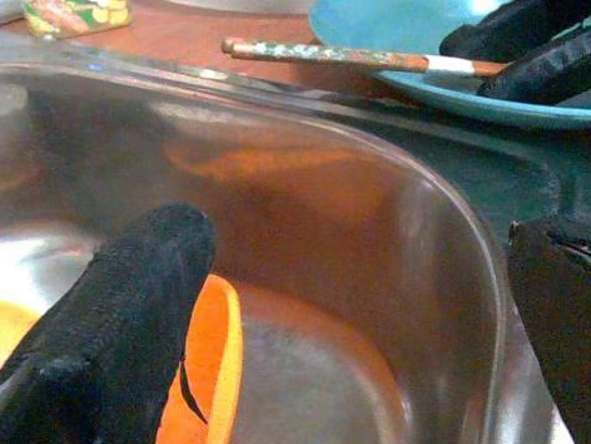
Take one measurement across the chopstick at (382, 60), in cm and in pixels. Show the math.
True size: about 12.3 cm
Opposite edges: (222, 47), (500, 70)
Apparent size = sqrt((500 - 222)^2 + (70 - 47)^2) = 279 px
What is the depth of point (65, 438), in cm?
5.7
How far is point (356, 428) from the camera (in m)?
0.275
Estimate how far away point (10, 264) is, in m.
0.364
